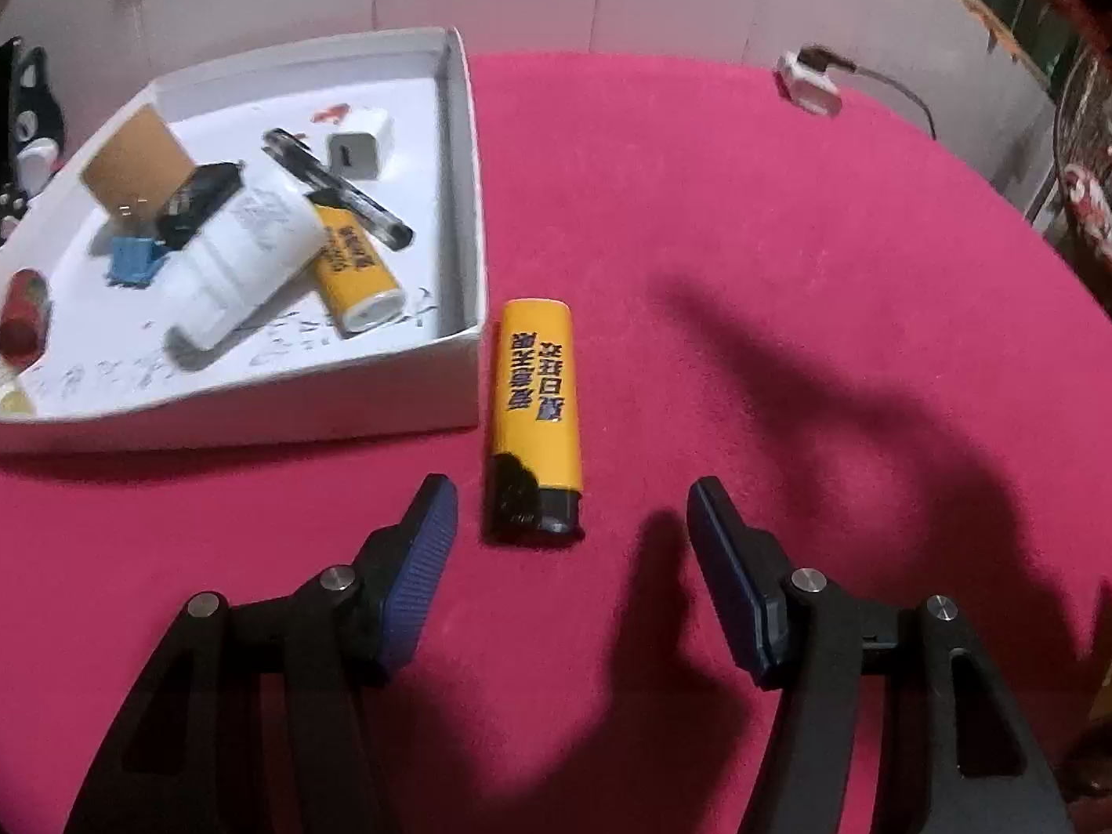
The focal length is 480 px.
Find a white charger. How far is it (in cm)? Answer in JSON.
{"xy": [359, 143], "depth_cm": 19.2}
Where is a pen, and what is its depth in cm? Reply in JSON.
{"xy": [347, 193], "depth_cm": 18.7}
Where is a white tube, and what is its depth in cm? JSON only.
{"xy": [248, 243], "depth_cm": 12.5}
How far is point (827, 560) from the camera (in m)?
0.127
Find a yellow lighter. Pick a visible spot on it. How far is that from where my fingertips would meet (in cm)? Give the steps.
Where the fingertips would meet: at (570, 498), depth ≈ 13.1 cm
Yellow lighter: at (534, 398), depth ≈ 13.3 cm
Forward = object depth − fingertip depth = 13.3 − 13.1 = 0.2 cm
Right of the fingertips ≈ -1.0 cm
Down from the fingertips ≈ -2.8 cm
Total distance = √(forward² + right² + down²) = √(0.2² + (-1.0)² + (-2.8)²) = 3.0 cm
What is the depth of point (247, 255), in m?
0.125
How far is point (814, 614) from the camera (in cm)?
6.6
